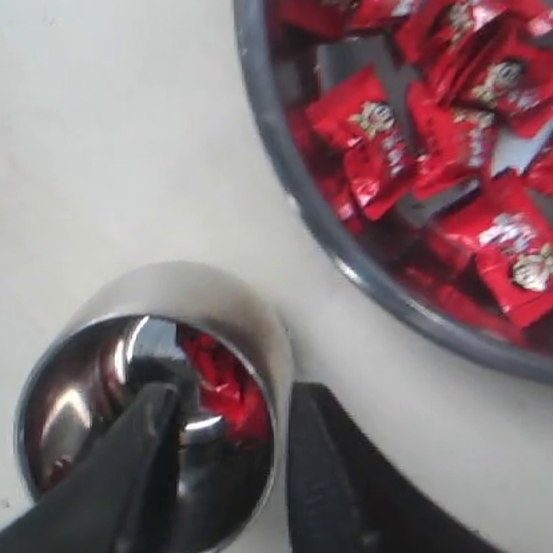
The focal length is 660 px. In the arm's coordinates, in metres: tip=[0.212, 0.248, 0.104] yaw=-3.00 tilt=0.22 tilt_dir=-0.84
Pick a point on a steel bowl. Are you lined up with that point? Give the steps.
Steel bowl: at (287, 66)
Spot straight below the gripper: (258, 348)
Offset right in the image ≈ 0.004 m
Offset up in the image ≈ 0.075 m
Image right, in the arm's axes = (cos(yaw), sin(yaw)) = (cos(-3.00), sin(-3.00)) = (-0.990, -0.141)
Image up, in the arm's axes = (-sin(yaw), cos(yaw)) = (0.141, -0.990)
Move = offset right * image right + offset up * image up = 0.004 * (-0.990, -0.141) + 0.075 * (0.141, -0.990) = (0.007, -0.075) m
New position = tip + move = (0.212, 0.248) + (0.007, -0.075) = (0.219, 0.173) m
Length of the move = sqrt(0.007^2 + (-0.075)^2) = 0.075 m
Lined up (within 0.02 m)? 0.075 >= 0.02, so no
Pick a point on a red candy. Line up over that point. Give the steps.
Red candy: at (528, 269)
Spot straight below the gripper: (258, 348)
Offset right in the image ≈ 0.081 m
Offset up in the image ≈ 0.014 m
Image right, in the arm's axes = (cos(yaw), sin(yaw)) = (cos(-3.00), sin(-3.00)) = (-0.990, -0.141)
Image up, in the arm's axes = (-sin(yaw), cos(yaw)) = (0.141, -0.990)
Move = offset right * image right + offset up * image up = 0.081 * (-0.990, -0.141) + 0.014 * (0.141, -0.990) = (-0.078, -0.025) m
New position = tip + move = (0.212, 0.248) + (-0.078, -0.025) = (0.134, 0.223) m
Length of the move = sqrt((-0.078)^2 + (-0.025)^2) = 0.082 m
Lined up before the move (within 0.02 m)? 0.082 >= 0.02, so no
